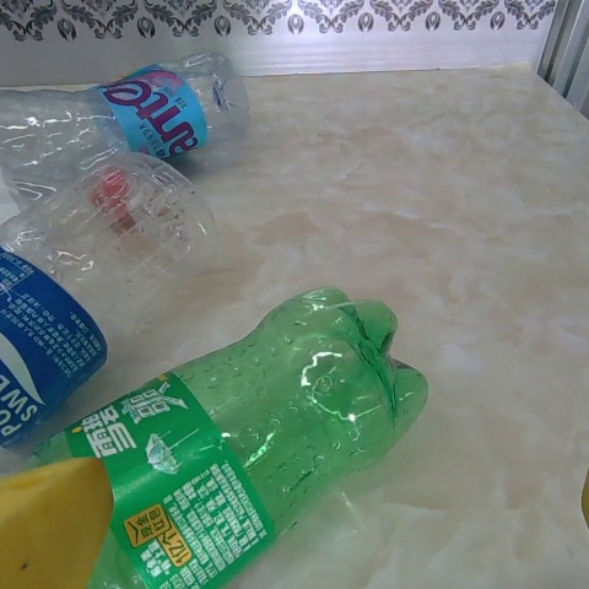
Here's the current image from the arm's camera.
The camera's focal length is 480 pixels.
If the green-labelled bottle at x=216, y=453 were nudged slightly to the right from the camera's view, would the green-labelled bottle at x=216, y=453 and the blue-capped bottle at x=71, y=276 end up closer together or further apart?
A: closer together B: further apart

B

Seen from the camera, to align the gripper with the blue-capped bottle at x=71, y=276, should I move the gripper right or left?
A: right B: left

B

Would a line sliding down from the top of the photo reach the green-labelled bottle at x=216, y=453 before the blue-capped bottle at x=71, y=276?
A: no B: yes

A

